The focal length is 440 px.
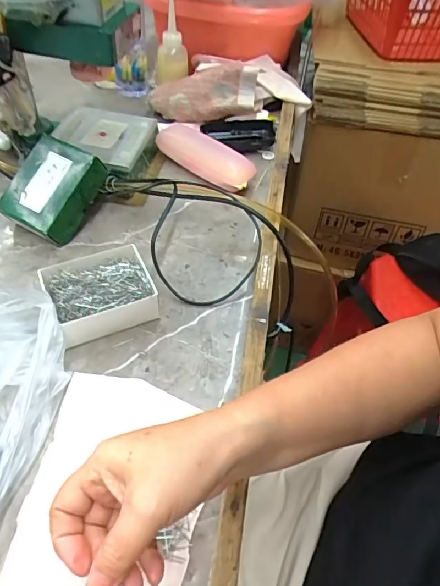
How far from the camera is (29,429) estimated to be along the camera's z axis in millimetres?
366

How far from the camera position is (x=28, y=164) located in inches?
20.18

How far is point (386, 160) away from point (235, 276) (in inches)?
16.05

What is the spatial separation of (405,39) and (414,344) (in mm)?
560

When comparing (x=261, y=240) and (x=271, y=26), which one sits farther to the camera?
(x=271, y=26)

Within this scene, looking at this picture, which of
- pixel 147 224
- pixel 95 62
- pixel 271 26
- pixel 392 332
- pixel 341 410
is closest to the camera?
pixel 341 410

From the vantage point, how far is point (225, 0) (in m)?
0.65

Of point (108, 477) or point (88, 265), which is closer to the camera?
point (108, 477)

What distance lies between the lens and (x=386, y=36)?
2.408 feet

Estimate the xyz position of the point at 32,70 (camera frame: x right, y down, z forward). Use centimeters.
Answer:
(-28.5, -33.9, 67.6)

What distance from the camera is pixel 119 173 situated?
0.55 meters

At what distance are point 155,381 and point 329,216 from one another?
1.893 feet

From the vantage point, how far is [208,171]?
581mm

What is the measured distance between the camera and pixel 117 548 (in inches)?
9.26

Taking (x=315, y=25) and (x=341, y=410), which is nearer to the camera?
(x=341, y=410)

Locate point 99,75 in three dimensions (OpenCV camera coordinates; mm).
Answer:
(-138, -250, 507)

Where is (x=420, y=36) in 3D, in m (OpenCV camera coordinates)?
(0.305, -0.390, 0.675)

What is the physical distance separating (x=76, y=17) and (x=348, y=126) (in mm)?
431

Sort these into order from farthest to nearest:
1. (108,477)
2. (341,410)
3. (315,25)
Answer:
(315,25)
(341,410)
(108,477)

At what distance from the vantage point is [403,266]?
73.8cm

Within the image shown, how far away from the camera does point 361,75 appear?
0.68 metres

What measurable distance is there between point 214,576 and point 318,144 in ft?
2.11

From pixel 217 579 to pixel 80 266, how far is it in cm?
30.1
